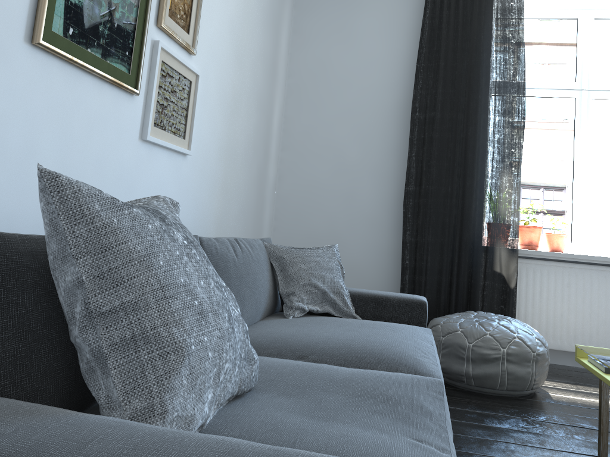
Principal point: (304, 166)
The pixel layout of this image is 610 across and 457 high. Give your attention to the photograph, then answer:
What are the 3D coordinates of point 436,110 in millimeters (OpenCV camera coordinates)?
(945, -399, 3757)

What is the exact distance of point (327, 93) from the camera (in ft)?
13.5

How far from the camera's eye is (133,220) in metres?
0.95

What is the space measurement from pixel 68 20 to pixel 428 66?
2.79m

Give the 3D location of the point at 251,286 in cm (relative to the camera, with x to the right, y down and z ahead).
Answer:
(-22, 49, 211)

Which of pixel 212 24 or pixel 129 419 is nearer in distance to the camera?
pixel 129 419

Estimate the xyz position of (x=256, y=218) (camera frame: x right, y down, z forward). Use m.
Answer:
(-0.34, 0.37, 3.63)

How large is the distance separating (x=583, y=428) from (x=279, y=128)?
8.85ft

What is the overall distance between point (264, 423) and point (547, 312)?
3162 mm

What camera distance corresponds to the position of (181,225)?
1.15 metres

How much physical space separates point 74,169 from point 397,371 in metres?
1.20

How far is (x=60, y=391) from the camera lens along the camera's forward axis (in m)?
0.96

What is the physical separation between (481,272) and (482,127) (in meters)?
1.01

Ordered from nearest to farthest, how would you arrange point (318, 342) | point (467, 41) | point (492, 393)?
point (318, 342) → point (492, 393) → point (467, 41)

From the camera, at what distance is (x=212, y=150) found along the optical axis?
9.13ft

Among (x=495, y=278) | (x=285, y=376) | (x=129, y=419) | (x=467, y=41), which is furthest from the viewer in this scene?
(x=467, y=41)

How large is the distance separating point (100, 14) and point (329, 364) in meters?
1.37

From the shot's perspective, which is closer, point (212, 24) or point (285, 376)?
point (285, 376)

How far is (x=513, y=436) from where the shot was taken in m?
2.17

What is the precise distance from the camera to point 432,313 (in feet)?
11.8

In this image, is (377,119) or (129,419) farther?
(377,119)

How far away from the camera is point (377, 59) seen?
4.07 meters

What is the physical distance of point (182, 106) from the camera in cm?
239
